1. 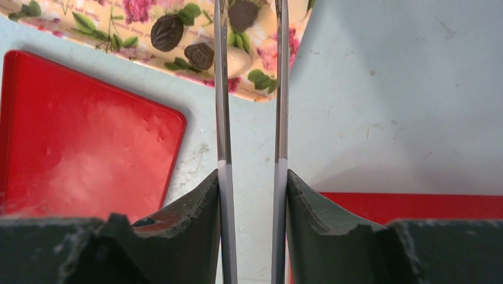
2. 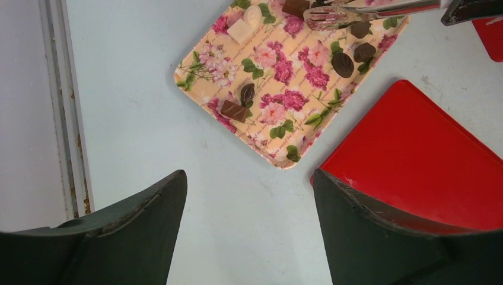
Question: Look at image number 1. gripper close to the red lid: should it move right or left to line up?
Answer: Left

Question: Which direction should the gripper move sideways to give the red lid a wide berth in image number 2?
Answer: Left

